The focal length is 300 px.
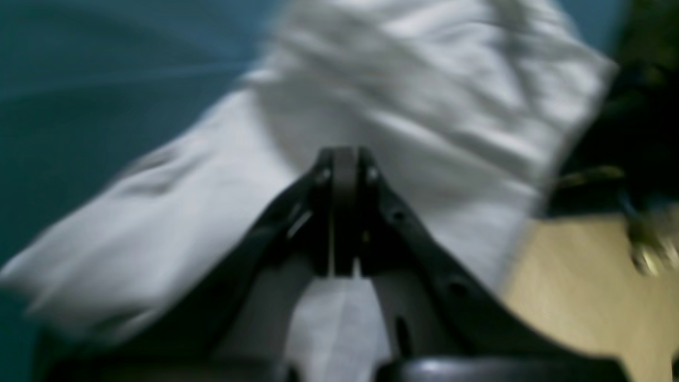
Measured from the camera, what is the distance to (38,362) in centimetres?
15.9

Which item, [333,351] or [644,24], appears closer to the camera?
[333,351]

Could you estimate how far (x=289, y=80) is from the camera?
0.219 meters

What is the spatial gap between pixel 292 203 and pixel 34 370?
0.618 ft

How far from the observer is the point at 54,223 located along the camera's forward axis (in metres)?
0.174

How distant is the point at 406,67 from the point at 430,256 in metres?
0.203

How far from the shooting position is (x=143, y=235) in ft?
0.585

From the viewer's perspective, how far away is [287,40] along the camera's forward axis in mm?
226

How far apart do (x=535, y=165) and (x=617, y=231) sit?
1.330 metres

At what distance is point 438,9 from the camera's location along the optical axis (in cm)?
25.7

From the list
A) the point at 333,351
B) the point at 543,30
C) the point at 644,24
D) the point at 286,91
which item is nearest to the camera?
the point at 333,351

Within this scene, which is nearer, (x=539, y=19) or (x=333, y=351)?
(x=333, y=351)

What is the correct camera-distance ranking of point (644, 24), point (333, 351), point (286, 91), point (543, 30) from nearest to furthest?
point (333, 351) → point (286, 91) → point (543, 30) → point (644, 24)

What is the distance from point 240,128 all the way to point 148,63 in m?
0.074

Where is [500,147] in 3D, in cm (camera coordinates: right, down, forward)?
(12.4, -3.4, 23.1)

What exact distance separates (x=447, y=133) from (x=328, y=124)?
8.9 cm

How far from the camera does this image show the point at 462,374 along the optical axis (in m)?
0.039

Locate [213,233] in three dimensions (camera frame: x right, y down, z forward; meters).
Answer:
(-0.077, 0.026, 0.187)

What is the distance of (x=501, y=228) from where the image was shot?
0.217 metres

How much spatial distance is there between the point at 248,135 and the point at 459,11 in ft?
0.688

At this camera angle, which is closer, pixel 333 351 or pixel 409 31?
pixel 333 351

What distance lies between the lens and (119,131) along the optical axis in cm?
19.1

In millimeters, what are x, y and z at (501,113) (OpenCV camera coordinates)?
(130, -62, 240)
